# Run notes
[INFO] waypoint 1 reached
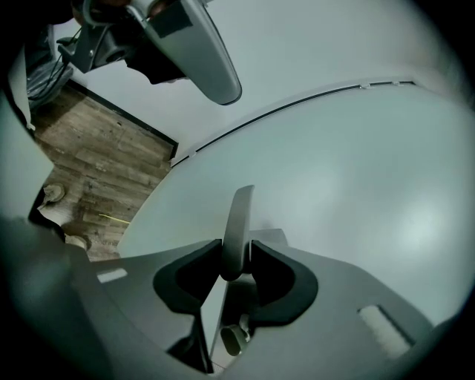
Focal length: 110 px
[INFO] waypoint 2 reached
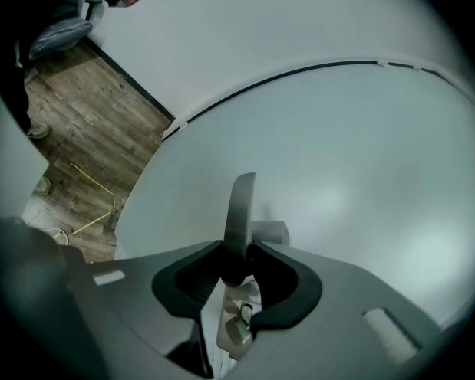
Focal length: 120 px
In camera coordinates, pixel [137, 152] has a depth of seventy-three centimetres.
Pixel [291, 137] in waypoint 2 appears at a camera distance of twenty-four centimetres.
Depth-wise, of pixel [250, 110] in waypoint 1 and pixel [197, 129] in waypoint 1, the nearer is pixel [250, 110] in waypoint 1.
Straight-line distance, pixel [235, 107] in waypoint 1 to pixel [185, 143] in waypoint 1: sixty-one centimetres.
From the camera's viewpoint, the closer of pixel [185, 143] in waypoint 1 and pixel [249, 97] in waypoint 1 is pixel [249, 97] in waypoint 1.
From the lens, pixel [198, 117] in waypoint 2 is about sixty-nine centimetres away.
